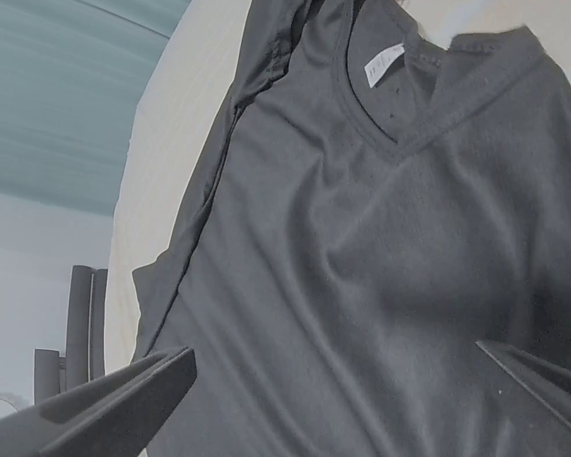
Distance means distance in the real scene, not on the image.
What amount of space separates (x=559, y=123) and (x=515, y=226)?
0.043 metres

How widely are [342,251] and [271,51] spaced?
21.7cm

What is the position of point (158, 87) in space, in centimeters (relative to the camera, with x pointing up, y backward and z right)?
(45.6, -91.3, -43.4)

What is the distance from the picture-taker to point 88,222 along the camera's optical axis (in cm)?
236.0

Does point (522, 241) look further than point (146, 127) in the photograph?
No

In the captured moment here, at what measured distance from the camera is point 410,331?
122 millimetres

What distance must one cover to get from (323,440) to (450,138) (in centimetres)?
16.9

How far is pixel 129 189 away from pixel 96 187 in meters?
1.732

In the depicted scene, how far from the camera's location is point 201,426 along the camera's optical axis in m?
0.268

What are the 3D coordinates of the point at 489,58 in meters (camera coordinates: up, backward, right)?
(0.074, -0.102, 0.088)

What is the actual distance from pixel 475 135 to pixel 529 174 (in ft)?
0.094

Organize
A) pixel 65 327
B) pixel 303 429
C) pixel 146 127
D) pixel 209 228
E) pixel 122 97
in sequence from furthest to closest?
pixel 65 327, pixel 122 97, pixel 146 127, pixel 209 228, pixel 303 429

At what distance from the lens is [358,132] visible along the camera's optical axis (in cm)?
16.5

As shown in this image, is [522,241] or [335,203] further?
[335,203]

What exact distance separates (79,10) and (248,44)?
1.554 metres

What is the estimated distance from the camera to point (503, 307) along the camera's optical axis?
9.2 cm

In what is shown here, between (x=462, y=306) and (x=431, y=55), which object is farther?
(x=431, y=55)

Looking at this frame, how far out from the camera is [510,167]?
9.6 cm

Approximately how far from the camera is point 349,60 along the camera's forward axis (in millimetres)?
181

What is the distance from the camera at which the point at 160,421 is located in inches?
3.05

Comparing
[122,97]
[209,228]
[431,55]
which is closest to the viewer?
[431,55]

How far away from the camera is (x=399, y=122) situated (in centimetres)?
14.4

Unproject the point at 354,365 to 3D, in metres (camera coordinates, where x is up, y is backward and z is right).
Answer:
(-0.068, -0.142, 0.033)
